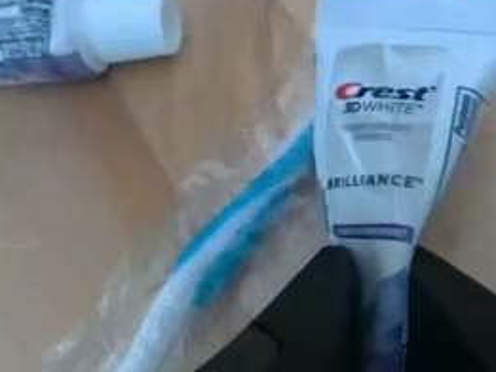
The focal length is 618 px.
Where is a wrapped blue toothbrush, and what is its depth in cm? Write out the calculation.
Position in the image: (217, 242)
Opposite edges: (192, 239), (232, 271)
Apparent span = sqrt((232 - 192)**2 + (271 - 239)**2) = 51 px
Actual span ~ 1.0 cm
Depth = focal length * actual span / apparent span = 618 * 1.0 / 51 = 12.1 cm
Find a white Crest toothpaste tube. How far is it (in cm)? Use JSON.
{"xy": [396, 139], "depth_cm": 10.7}
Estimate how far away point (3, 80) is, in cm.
15.3
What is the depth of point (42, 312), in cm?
13.7
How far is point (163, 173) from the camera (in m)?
0.14
